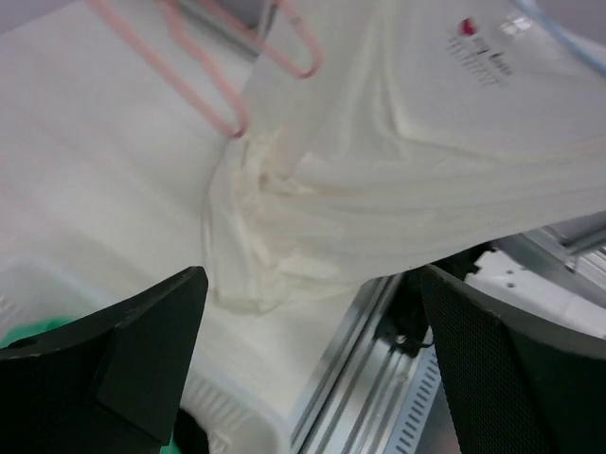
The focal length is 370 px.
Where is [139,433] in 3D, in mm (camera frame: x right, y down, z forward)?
(-44, 54, 95)

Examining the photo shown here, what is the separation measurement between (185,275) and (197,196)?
453 millimetres

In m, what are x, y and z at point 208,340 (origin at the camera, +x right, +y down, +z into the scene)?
(-0.128, 0.146, 0.476)

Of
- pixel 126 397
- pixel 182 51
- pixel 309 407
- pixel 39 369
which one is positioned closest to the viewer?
pixel 39 369

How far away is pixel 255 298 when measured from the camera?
0.516 meters

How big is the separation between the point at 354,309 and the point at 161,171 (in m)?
0.361

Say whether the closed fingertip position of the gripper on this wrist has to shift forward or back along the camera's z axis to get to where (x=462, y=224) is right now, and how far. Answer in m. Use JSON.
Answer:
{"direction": "forward", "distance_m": 0.238}

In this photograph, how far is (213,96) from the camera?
662 mm

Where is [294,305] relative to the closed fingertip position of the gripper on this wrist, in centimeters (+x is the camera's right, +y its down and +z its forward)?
(-2.0, 9.3, 38.0)

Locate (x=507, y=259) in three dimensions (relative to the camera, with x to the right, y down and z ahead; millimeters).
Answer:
(247, 40, 454)

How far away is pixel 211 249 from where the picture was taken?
0.532 m

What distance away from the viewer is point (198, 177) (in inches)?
22.80

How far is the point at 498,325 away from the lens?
0.087 metres

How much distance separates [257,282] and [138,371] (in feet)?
1.425

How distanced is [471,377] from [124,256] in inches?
19.20

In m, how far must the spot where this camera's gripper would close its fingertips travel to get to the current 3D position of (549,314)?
0.371

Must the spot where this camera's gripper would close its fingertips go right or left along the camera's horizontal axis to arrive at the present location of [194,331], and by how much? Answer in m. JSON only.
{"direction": "left", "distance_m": 0.043}

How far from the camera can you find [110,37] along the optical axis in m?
0.657

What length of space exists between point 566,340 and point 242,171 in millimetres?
563

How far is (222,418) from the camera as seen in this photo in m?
0.383

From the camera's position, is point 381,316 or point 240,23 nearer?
point 381,316

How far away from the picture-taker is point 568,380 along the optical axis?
0.205 feet

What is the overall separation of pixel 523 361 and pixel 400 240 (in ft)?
1.218

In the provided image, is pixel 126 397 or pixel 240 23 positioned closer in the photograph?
pixel 126 397

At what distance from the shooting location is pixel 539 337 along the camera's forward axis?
7.8cm

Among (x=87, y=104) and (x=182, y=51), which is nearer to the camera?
(x=87, y=104)

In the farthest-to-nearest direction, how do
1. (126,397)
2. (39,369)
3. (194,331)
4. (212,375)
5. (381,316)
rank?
(381,316), (212,375), (194,331), (126,397), (39,369)
